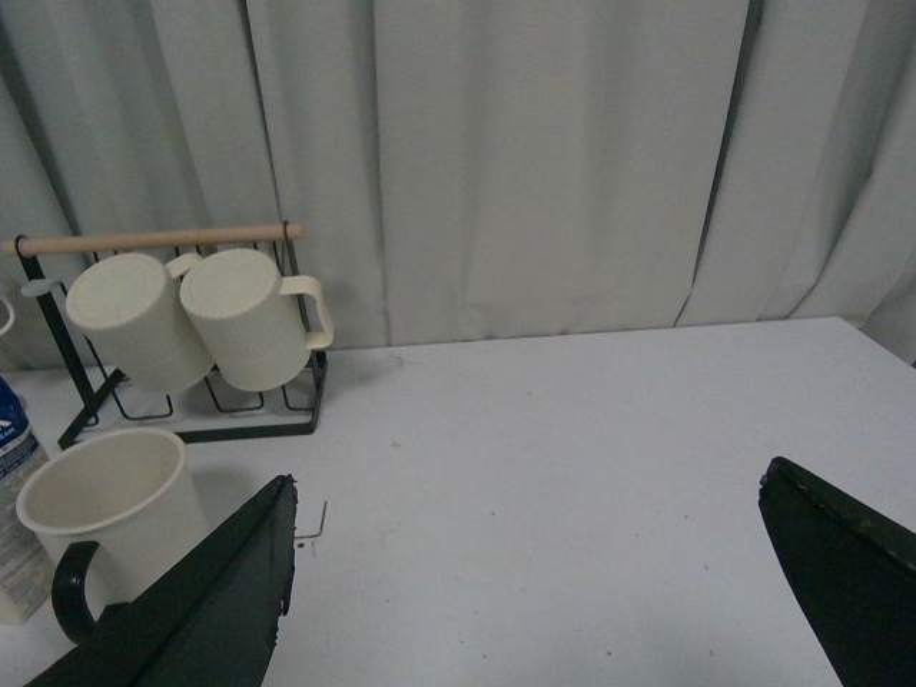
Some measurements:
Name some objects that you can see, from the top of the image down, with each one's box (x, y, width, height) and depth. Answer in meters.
- black wire mug rack: [3, 222, 325, 226]; 0.493 m
- white mug: [180, 249, 153, 142]; 0.425 m
- white mug: [66, 253, 147, 139]; 0.419 m
- clear plastic bottle: [0, 378, 53, 246]; 0.361 m
- white mug: [16, 428, 193, 179]; 0.413 m

